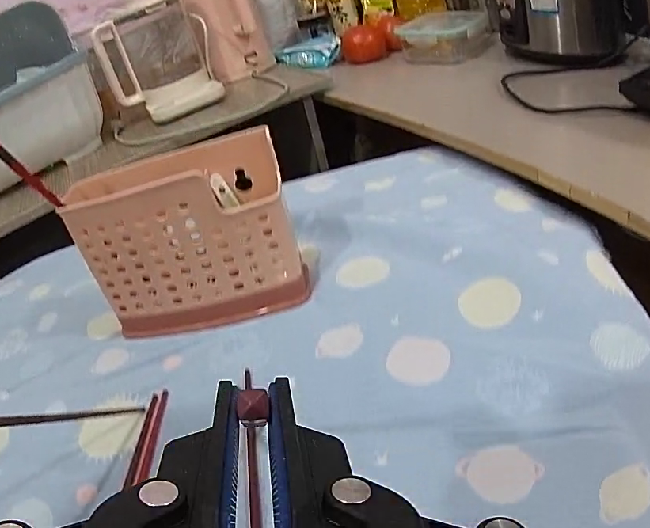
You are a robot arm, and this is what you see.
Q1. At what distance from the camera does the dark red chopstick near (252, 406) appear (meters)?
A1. The z-distance from the camera to the dark red chopstick near (252, 406) is 0.120 m.

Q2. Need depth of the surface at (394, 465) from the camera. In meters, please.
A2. The camera is separated from the surface at (394, 465) by 0.288 m.

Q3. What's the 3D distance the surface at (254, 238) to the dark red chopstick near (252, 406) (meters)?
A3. The surface at (254, 238) and the dark red chopstick near (252, 406) sit about 0.288 m from each other.

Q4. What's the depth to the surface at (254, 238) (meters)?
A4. From the lens, the surface at (254, 238) is about 0.400 m away.

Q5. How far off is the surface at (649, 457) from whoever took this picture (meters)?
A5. Relative to the camera, the surface at (649, 457) sits at a depth of 0.241 m.

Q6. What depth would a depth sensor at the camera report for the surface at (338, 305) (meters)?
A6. The z-distance from the camera to the surface at (338, 305) is 0.424 m.

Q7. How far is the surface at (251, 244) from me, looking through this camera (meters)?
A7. The surface at (251, 244) sits 0.402 m from the camera.

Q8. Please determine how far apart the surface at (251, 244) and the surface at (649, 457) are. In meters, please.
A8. Between the surface at (251, 244) and the surface at (649, 457), the distance is 0.341 m.

